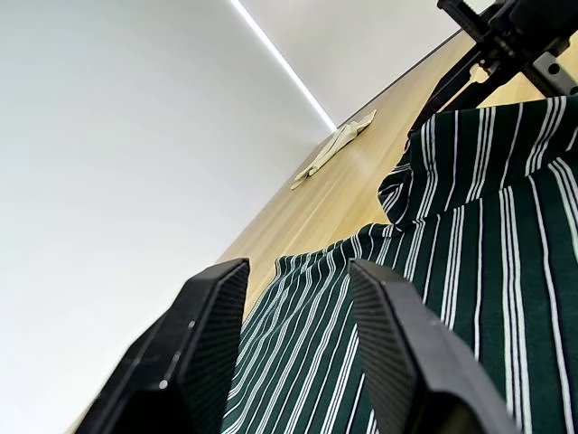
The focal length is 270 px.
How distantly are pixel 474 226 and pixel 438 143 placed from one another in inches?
2.81

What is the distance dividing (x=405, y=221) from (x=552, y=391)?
17.2 centimetres

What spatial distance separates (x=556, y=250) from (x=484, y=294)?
4.5 centimetres

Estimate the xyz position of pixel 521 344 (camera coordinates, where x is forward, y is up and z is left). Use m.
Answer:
(0.136, -0.055, -0.114)

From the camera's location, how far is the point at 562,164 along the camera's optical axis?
18.7 centimetres

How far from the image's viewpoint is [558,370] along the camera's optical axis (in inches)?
4.66

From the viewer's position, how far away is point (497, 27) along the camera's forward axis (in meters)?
0.193

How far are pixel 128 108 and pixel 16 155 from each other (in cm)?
26.8

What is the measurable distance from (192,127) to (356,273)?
846 mm

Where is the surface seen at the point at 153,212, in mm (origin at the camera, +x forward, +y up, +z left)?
(695, 55, 353)

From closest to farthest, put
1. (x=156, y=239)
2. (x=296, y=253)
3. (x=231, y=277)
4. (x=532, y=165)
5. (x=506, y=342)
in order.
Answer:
(x=231, y=277)
(x=506, y=342)
(x=532, y=165)
(x=296, y=253)
(x=156, y=239)

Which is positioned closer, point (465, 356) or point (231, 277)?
point (465, 356)

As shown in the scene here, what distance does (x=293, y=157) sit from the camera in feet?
3.437

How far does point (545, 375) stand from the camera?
0.120 m

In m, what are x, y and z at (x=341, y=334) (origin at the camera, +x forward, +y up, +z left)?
(0.232, -0.086, -0.042)

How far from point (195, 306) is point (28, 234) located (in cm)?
69.3

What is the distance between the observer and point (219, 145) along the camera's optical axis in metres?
0.848

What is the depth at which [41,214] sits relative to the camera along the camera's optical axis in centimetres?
56.1

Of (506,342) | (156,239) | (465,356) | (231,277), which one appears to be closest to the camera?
(465,356)

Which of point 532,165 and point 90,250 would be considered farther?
point 90,250

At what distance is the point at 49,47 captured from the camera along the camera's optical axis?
618 millimetres

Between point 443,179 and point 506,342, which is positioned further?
point 443,179

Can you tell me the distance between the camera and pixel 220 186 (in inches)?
32.40
